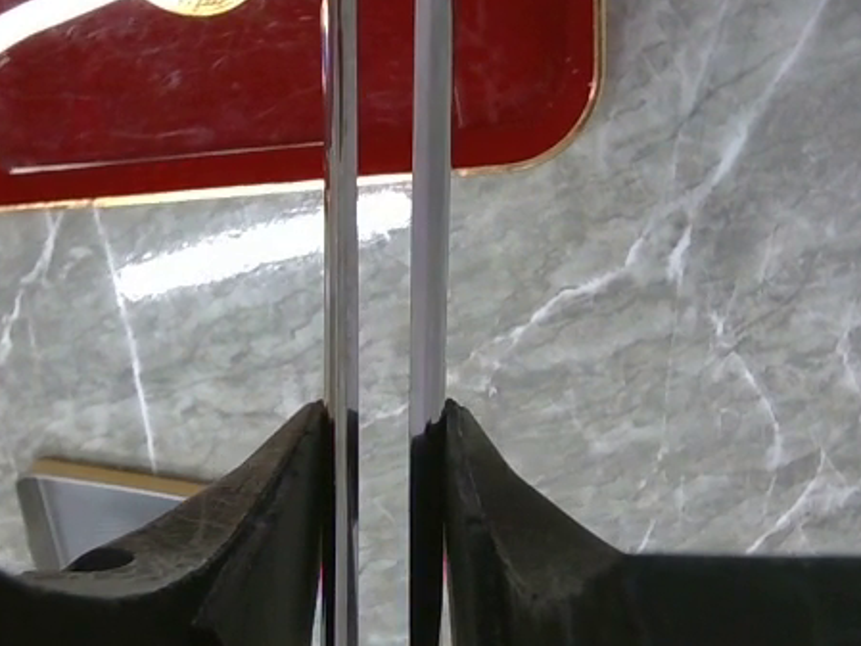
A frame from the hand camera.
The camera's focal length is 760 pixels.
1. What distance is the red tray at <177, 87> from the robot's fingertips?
16.2 centimetres
